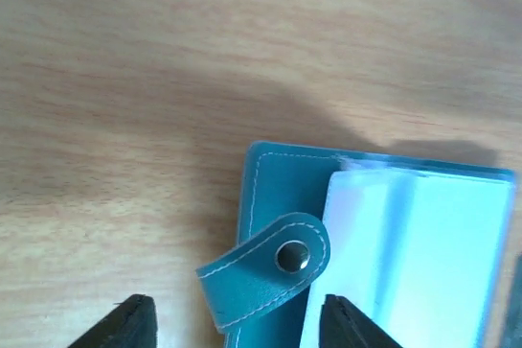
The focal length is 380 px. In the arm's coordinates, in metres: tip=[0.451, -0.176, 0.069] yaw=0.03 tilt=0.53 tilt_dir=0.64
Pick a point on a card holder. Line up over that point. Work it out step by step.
Card holder: pixel (256, 298)
Where the gripper would land: (219, 296)
Gap right in the picture ≈ 0.010 m
Gap up in the picture ≈ 0.000 m
Picture right, in the arm's axes = (cos(yaw), sin(yaw)) = (cos(0.03), sin(0.03)) = (1.000, 0.030)
Picture up, in the arm's axes = (-sin(yaw), cos(yaw)) = (-0.030, 1.000)
Move = gap right * picture right + gap up * picture up = 0.010 * (1.000, 0.030) + 0.000 * (-0.030, 1.000) = (0.010, 0.000) m
Target = tip + move = (0.451, -0.176) + (0.010, 0.000) = (0.461, -0.176) m
Distance to move = sqrt(0.010^2 + 0.000^2) = 0.010 m
Lined up to begin with (within 0.02 m)? 0.010 < 0.02, so yes
